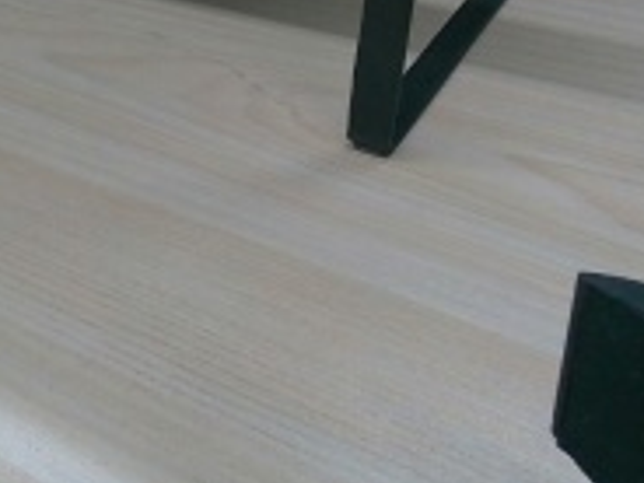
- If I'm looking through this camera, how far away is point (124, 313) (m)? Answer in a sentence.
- Point (124, 313) sits about 0.224 metres away.
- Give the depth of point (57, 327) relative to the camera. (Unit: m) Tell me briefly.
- Roughly 0.217 metres from the viewpoint.
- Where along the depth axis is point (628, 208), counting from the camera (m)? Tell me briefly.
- Roughly 0.282 metres from the viewpoint.
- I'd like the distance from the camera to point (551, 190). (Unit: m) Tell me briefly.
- Approximately 0.287 metres.
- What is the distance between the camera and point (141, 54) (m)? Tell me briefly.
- Somewhere near 0.346 metres.
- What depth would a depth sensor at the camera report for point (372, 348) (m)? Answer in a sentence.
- I'd say 0.223 metres.
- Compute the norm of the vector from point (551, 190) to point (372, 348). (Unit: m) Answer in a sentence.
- The distance is about 0.103 metres.
